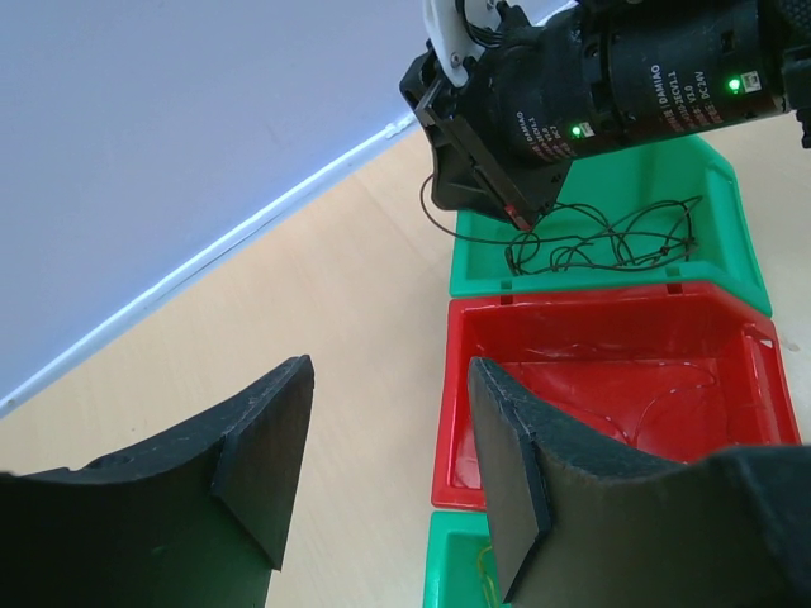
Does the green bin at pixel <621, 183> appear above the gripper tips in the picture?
Yes.
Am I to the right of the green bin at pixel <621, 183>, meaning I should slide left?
No.
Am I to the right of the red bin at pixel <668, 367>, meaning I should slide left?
No.
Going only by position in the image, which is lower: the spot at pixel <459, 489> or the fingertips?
The spot at pixel <459, 489>.
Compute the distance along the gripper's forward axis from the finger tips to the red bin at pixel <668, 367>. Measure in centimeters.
~9 centimeters.
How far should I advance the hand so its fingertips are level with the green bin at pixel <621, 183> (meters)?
~0.23 meters.
